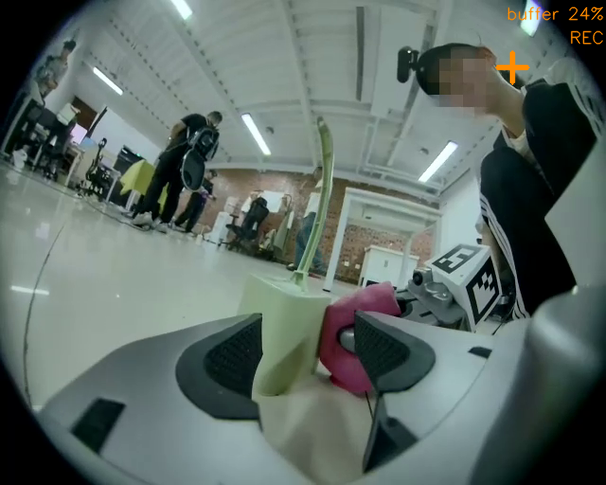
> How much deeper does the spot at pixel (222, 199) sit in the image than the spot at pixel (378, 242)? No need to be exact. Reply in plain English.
The additional distance from the camera to the spot at pixel (222, 199), beyond the spot at pixel (378, 242), is 0.9 meters.
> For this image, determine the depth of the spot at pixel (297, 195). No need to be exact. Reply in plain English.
The depth at the spot at pixel (297, 195) is 3.5 meters.
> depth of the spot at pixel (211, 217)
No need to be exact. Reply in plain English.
The spot at pixel (211, 217) sits 3.9 meters from the camera.
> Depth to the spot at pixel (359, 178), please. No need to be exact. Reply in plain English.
The spot at pixel (359, 178) sits 3.3 meters from the camera.
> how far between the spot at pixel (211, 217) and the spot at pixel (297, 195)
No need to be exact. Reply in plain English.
Straight-line distance, the spot at pixel (211, 217) to the spot at pixel (297, 195): 2.7 meters.
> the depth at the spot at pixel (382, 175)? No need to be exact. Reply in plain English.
The spot at pixel (382, 175) sits 3.2 meters from the camera.
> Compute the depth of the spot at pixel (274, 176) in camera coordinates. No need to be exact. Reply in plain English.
The spot at pixel (274, 176) is at a depth of 3.8 meters.
